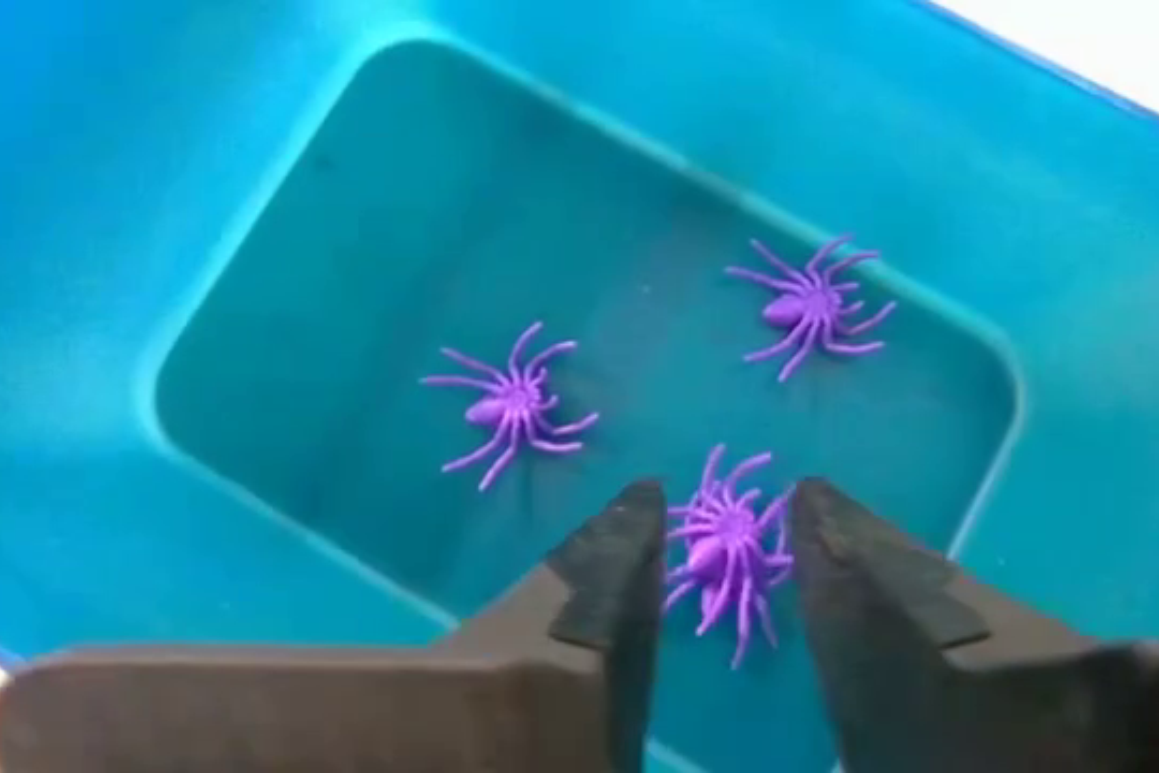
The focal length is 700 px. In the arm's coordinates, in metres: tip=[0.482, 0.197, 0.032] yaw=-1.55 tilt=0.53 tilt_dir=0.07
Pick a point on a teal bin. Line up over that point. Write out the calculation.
Teal bin: pixel (237, 129)
Going straight down, the gripper lands at: (728, 515)
Gap right in the image ≈ -0.103 m
Gap up in the image ≈ 0.081 m
Image right, in the arm's axes = (cos(yaw), sin(yaw)) = (cos(-1.55), sin(-1.55)) = (0.021, -1.000)
Image up, in the arm's axes = (-sin(yaw), cos(yaw)) = (1.000, 0.021)
Move = gap right · image right + gap up · image up = -0.103 · (0.021, -1.000) + 0.081 · (1.000, 0.021) = (0.079, 0.105) m
New position = tip + move = (0.482, 0.197) + (0.079, 0.105) = (0.561, 0.302) m
Length of the move = √(0.079² + 0.105²) = 0.131 m
Already lined up (within 0.02 m)? 0.131 ≥ 0.02, so no
